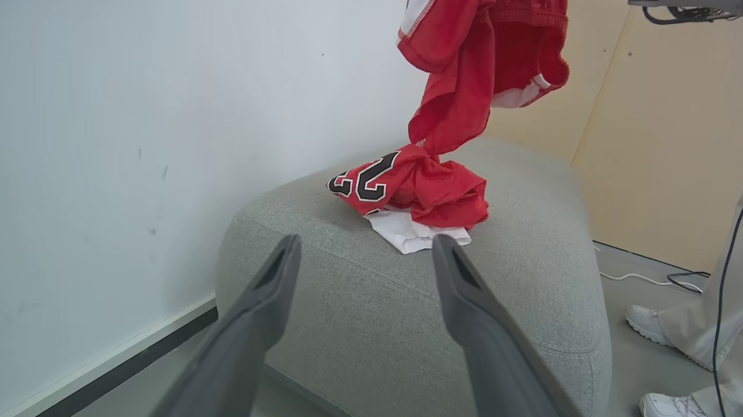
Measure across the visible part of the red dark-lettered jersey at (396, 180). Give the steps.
Physical span ≈ 18.9 cm
Edge pixels: (345, 172), (483, 195)
Apparent span = √((483 - 345)² + (195 - 172)²) = 140 px
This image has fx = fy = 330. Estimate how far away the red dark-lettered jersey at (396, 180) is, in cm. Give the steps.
Depth = focal length × physical span / apparent span = 330 × 18.9 / 140 = 44.5 cm
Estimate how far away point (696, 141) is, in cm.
110.8
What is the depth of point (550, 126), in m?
1.304
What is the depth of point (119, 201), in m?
0.447
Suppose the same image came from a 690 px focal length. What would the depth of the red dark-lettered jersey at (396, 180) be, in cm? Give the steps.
Depth = focal length × physical span / apparent span = 690 × 18.9 / 140 = 93.1 cm
